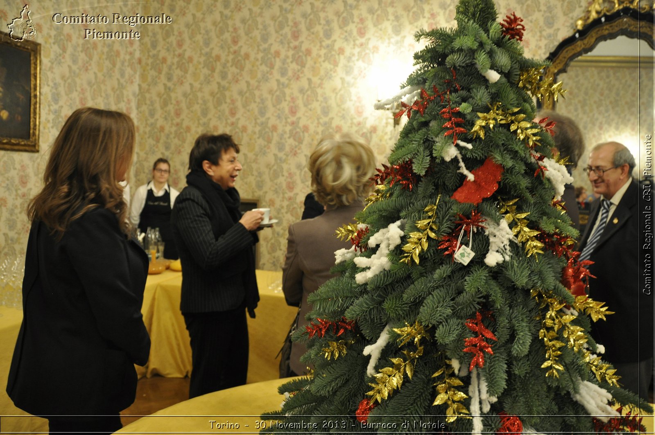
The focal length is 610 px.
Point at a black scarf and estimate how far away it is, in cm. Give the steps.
Location: (223, 226)
Opposite edges: (201, 171), (254, 316)
Size in the image = sqrt((254 - 201)**2 + (316 - 171)**2) = 154 px
True size ~ 84.8 cm
Distance = focal length * true size / size in the image = 610 * 84.8 / 154 = 335.9 cm
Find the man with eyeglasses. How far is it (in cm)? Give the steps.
Location: (617, 266)
Opposite edges: (606, 144), (631, 390)
Size in the image = sqrt((631 - 606)**2 + (390 - 144)**2) = 247 px
True size ~ 117.5 cm
Distance = focal length * true size / size in the image = 610 * 117.5 / 247 = 290.2 cm
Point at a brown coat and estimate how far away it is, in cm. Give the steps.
Location: (311, 264)
Opposite edges: (291, 369), (327, 210)
Size in the image = sqrt((327 - 291)**2 + (369 - 210)**2) = 163 px
True size ~ 74.7 cm
Distance = focal length * true size / size in the image = 610 * 74.7 / 163 = 279.6 cm
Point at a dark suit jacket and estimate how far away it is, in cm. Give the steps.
Location: (81, 320)
Opposite edges: (67, 414), (99, 208)
Size in the image = sqrt((99 - 67)**2 + (414 - 208)**2) = 208 px
True size ~ 81.9 cm
Distance = focal length * true size / size in the image = 610 * 81.9 / 208 = 240.2 cm
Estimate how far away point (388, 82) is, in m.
3.02
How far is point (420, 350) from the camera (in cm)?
189.3
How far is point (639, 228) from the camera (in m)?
2.84
